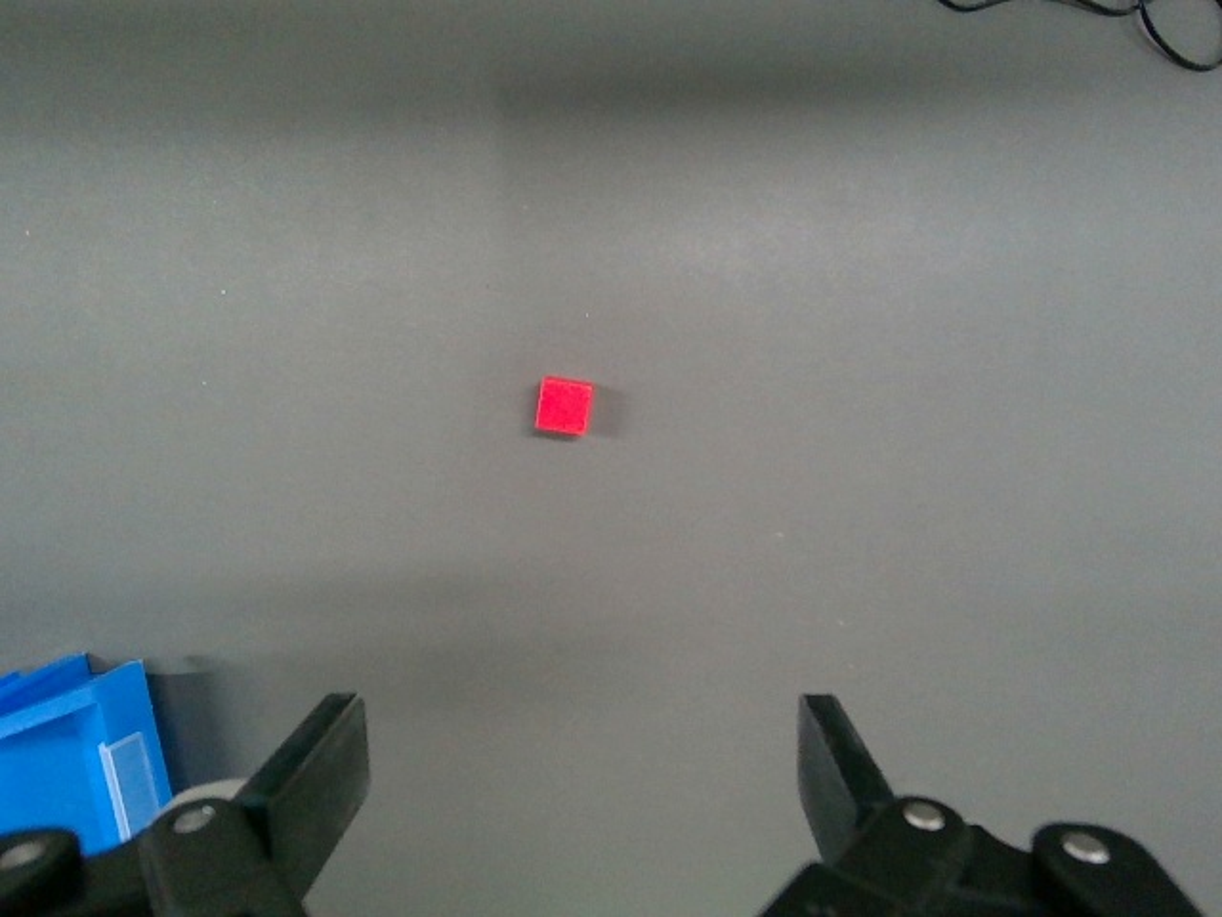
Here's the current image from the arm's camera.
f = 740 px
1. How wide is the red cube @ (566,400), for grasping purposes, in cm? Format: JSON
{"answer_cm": 3.8}
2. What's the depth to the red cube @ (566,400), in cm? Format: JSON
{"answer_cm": 54.1}
